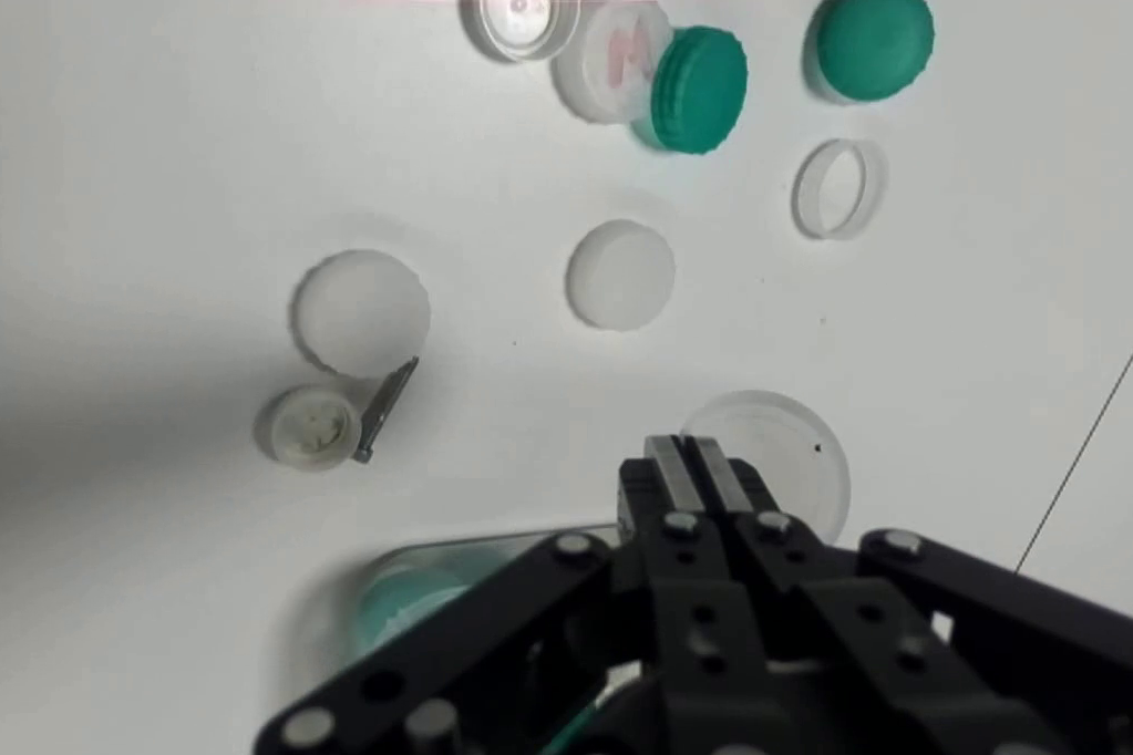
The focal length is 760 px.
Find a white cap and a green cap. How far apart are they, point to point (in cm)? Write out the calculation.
White cap: at (622, 258), depth ≈ 26.9 cm
Green cap: at (874, 31), depth ≈ 26.6 cm
Difference across the image ≈ 11.8 cm
Depth difference = 26.9 - 26.6 = 0.3 cm
Straight-line distance = sqrt(difference across the image^2 + depth difference^2) = sqrt(11.8^2 + 0.3^2) = 11.8 cm
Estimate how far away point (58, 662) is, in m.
0.233
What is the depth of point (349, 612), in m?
0.277
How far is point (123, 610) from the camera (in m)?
0.237
